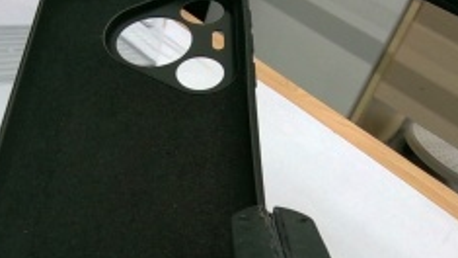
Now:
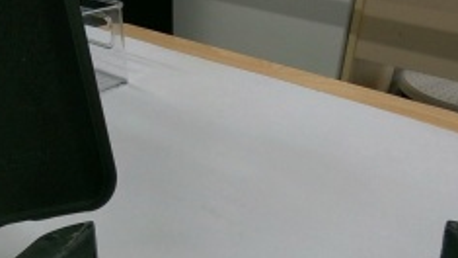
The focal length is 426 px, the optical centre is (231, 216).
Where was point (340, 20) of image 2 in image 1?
[370, 57]
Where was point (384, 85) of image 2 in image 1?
[392, 130]
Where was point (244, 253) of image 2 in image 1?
out of view
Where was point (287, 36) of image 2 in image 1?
[316, 55]
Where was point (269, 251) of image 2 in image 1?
out of view
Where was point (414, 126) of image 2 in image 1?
[412, 195]
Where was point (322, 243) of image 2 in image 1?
out of view
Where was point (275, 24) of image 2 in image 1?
[308, 40]
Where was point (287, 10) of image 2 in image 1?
[323, 31]
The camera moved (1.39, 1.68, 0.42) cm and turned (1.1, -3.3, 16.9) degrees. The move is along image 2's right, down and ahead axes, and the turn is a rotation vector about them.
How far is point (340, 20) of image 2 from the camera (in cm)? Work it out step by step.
Same point in image 1: (370, 57)
Lens distortion: small
Without the rotation = (370, 57) rotated by (-1.1, 3.3, -16.9) degrees = (344, 26)
Disparity in y = 26 - 20 = 6 px, too small to triangulate
Depth ≈ 136.2 cm
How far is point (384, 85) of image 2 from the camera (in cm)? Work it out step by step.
Same point in image 1: (392, 130)
Lens distortion: small
Without the rotation = (392, 130) rotated by (-1.1, 3.3, -16.9) degrees = (388, 89)
Disparity in x = 388 - 384 = 4 px, too small to triangulate
Depth ≈ 184.6 cm
